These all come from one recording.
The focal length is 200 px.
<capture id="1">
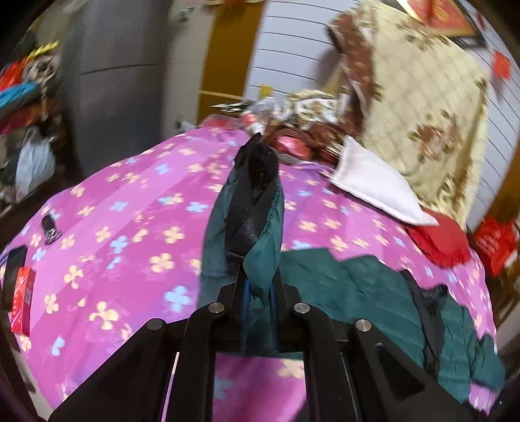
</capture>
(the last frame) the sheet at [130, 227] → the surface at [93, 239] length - 8.3 centimetres.
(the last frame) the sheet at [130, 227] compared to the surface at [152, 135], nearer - The sheet at [130, 227].
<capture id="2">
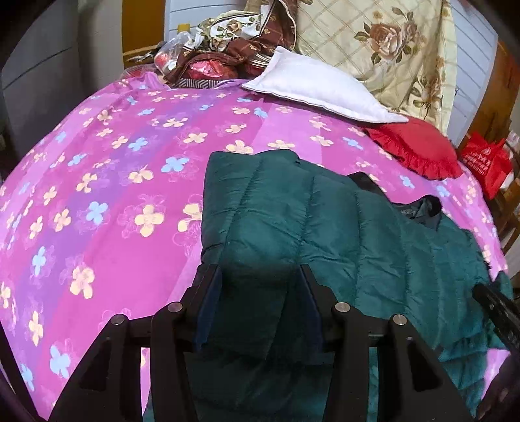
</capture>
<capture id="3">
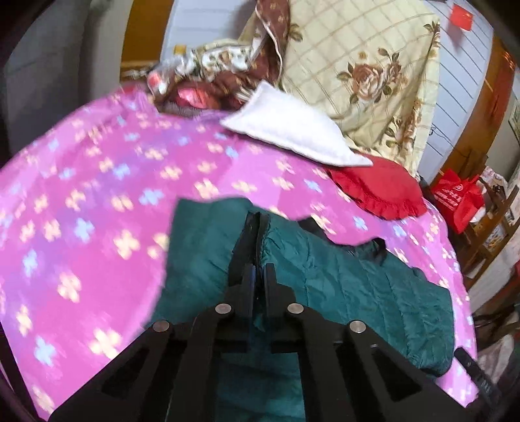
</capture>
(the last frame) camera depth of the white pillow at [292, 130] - 50.6 centimetres.
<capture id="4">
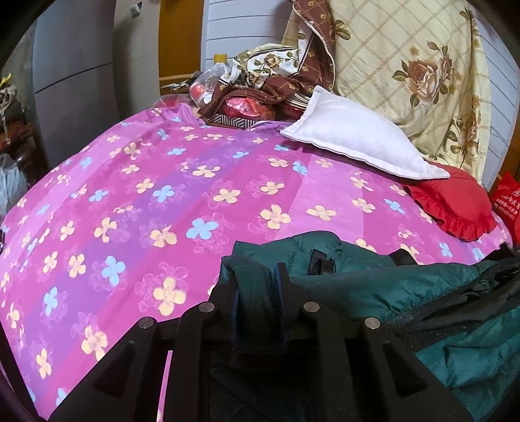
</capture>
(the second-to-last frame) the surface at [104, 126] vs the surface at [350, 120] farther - The surface at [350, 120].
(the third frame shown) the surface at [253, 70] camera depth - 63.1 centimetres.
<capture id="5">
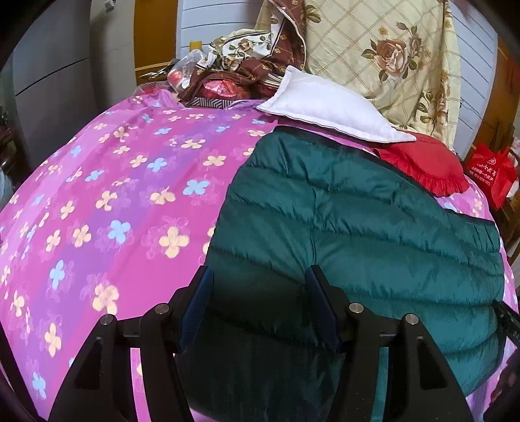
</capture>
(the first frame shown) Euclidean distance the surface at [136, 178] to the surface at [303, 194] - 45.2 centimetres.
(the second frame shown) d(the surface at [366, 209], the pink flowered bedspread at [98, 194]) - 32.4 centimetres.
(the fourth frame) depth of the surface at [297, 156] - 40.9 centimetres.
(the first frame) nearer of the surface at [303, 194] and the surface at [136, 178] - The surface at [136, 178].
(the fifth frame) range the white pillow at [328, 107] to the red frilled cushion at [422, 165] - 28.2 centimetres.
